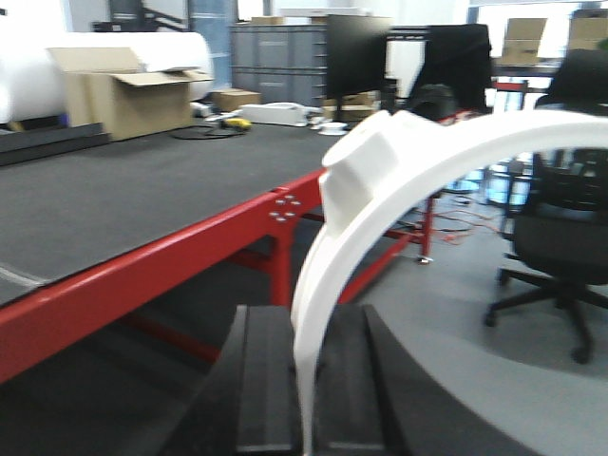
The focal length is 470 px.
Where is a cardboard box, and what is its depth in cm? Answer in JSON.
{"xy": [229, 99], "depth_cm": 243.8}
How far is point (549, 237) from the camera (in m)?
1.824
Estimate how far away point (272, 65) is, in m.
2.562
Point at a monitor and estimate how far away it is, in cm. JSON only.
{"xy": [355, 37], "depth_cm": 195.9}
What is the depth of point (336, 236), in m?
0.113
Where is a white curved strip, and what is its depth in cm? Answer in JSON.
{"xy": [427, 156], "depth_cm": 10.8}
